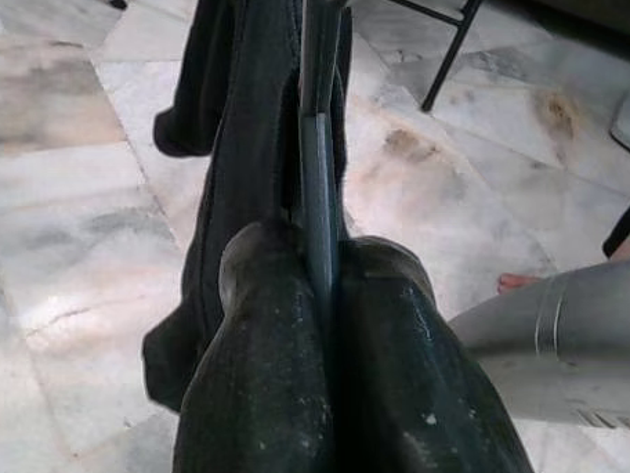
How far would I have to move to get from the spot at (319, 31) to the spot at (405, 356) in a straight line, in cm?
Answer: 4.6 cm
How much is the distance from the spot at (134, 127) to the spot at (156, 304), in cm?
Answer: 38.8 cm
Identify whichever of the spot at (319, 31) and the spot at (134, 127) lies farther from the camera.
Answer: The spot at (134, 127)
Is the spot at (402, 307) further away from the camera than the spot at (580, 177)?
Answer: No
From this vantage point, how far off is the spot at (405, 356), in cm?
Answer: 6.3 cm
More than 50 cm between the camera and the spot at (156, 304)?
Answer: Yes
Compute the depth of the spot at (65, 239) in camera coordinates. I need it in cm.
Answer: 92.7 cm
